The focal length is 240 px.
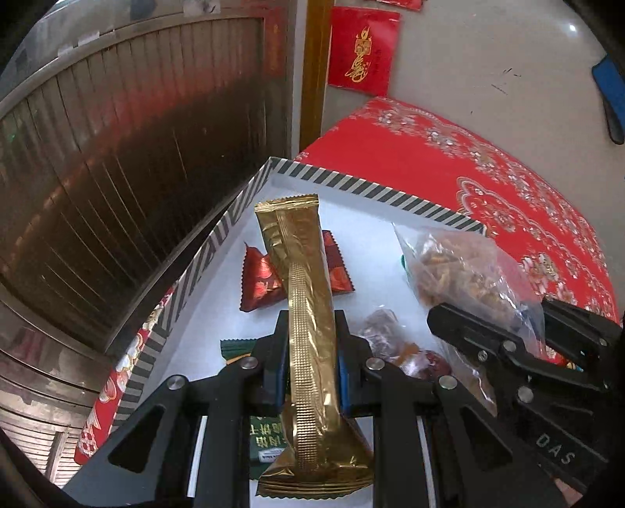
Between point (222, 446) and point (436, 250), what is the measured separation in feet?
0.43

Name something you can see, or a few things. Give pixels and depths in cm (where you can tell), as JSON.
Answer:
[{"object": "dark green packet", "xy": [234, 347], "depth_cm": 14.2}, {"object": "long gold foil snack packet", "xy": [302, 281], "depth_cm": 10.0}, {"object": "dark slatted wooden door", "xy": [136, 156], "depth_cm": 26.2}, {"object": "red paper sign", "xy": [361, 50]}]

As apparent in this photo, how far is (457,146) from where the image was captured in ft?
1.22

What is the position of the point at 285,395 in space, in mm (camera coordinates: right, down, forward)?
(-8, 48, 74)

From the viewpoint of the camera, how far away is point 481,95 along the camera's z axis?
1.230ft

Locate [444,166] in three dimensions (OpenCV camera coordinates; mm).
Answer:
(211, -143, 314)

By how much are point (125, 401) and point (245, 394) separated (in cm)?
10.0

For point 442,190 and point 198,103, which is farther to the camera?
point 198,103

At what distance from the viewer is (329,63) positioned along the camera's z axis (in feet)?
1.65

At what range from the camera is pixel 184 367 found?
0.14m

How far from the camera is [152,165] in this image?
298 millimetres

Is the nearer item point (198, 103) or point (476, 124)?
point (198, 103)

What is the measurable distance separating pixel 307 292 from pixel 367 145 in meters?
0.30

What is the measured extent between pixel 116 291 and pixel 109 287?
0.02m

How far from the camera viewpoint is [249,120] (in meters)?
0.46

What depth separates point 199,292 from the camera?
160 mm

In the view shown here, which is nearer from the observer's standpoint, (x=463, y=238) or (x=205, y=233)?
(x=463, y=238)

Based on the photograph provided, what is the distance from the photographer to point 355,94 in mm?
548
